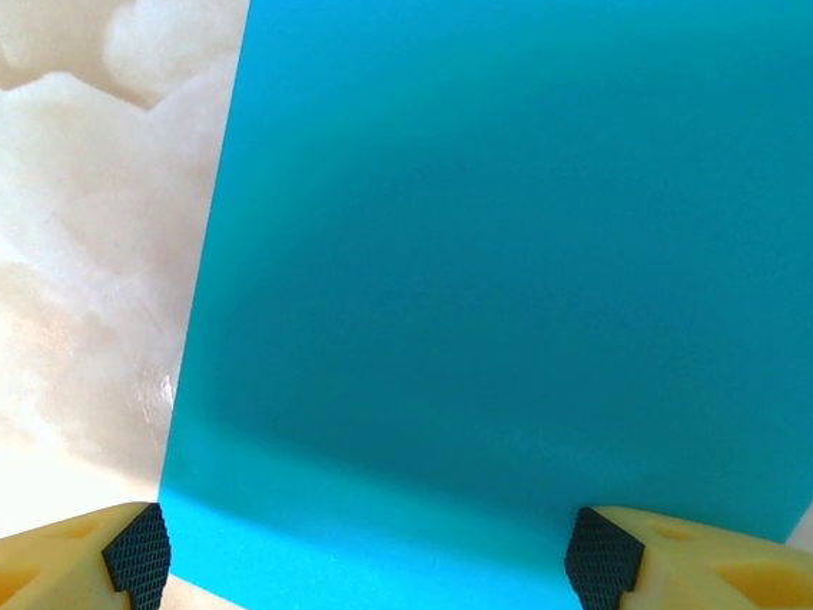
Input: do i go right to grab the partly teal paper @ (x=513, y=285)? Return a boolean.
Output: True
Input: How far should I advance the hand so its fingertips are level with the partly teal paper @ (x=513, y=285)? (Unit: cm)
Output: Around 0.8 centimeters
